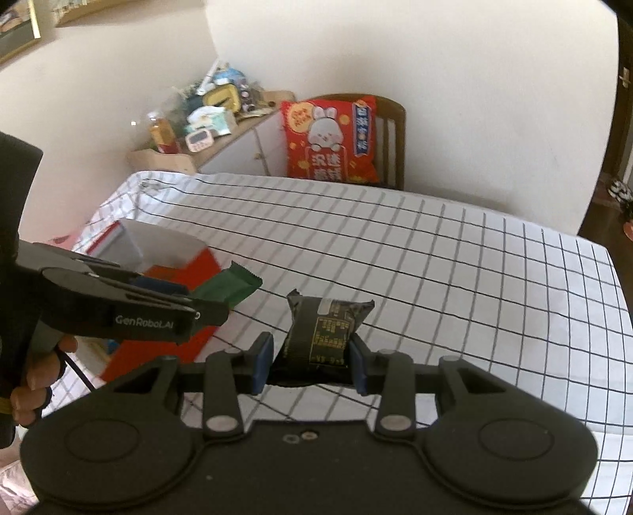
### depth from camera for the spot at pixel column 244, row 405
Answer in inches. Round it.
12 inches

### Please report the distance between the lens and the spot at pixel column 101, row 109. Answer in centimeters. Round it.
66 centimeters

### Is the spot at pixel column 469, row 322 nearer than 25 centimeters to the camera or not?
no

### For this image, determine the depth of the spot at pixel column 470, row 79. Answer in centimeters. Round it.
72 centimeters

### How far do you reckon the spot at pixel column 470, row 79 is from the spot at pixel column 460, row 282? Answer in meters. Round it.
0.82 meters

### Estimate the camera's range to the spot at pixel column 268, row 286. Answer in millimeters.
420 millimeters

